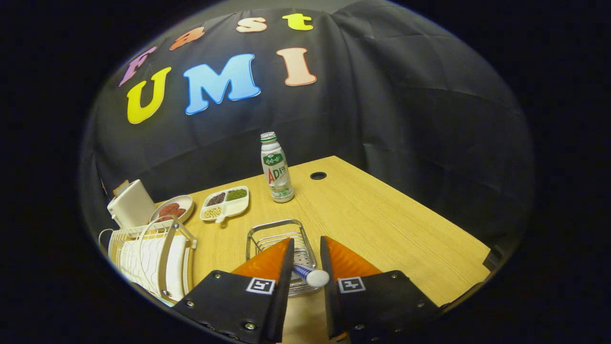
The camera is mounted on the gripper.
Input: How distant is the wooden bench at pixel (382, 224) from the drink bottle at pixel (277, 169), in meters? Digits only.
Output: 0.260
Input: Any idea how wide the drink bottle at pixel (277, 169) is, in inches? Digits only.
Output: 2.3
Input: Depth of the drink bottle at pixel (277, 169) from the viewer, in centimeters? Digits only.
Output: 34.9
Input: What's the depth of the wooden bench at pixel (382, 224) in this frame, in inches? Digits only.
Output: 10.4
